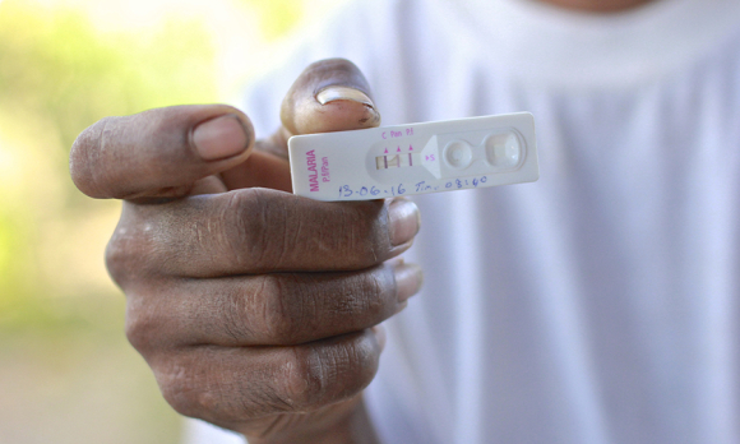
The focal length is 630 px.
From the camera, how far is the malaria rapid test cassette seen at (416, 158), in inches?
Roughly 7.0in from the viewpoint.
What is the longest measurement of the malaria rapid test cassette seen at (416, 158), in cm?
It's 6.9cm long.
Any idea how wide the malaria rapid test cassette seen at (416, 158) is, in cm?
I'd estimate 1.9cm.
